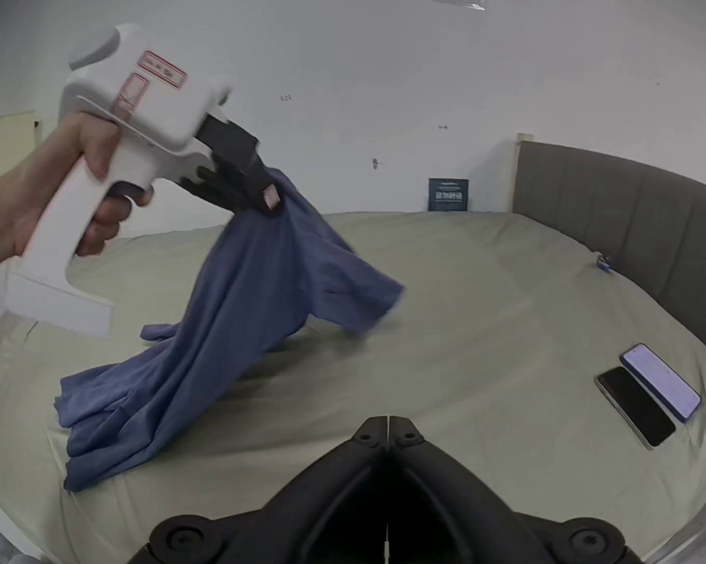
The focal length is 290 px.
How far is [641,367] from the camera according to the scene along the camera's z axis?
0.286 meters

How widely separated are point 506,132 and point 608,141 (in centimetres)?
53.3

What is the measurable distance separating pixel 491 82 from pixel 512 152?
29.6cm

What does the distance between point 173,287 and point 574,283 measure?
91.2cm

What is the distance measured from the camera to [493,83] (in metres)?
0.862

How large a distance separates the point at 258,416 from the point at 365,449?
0.290 m

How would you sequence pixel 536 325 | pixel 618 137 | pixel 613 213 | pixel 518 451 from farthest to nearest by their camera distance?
pixel 618 137 → pixel 613 213 → pixel 536 325 → pixel 518 451

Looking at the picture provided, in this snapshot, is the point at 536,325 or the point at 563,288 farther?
the point at 563,288

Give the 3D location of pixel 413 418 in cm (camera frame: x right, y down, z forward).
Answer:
(6.7, 15.7, 30.9)

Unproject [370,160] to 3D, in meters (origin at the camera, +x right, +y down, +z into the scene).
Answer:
(0.057, -0.463, 1.063)

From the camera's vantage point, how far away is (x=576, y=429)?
0.251 meters

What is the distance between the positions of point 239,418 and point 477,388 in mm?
300

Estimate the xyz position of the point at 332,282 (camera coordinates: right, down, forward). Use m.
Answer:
(-0.025, 0.001, 0.352)

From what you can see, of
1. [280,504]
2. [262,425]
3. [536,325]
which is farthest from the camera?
[536,325]

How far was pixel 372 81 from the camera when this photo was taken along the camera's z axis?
36.11 inches

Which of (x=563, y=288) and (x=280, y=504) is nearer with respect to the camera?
(x=280, y=504)

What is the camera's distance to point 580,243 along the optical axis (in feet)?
2.484

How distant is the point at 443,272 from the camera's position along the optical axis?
0.604 metres

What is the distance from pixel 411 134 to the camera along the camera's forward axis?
1.003 m

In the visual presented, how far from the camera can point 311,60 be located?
0.892 metres

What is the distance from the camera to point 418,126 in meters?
0.985

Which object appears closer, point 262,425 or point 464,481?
point 464,481

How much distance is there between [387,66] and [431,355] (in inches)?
39.91
